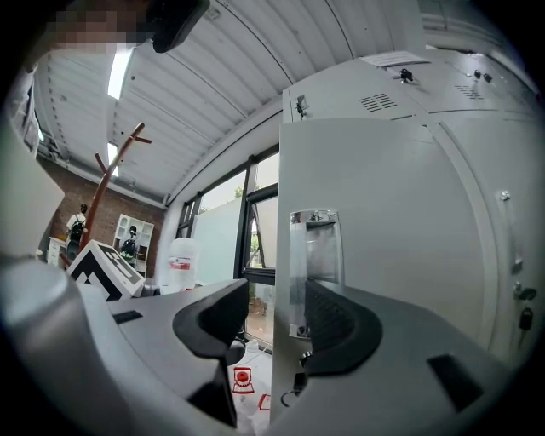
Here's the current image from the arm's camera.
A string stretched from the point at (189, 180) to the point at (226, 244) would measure 1.82 m.
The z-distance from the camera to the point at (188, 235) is 2.31 m.
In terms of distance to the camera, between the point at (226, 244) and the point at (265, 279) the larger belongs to the point at (226, 244).
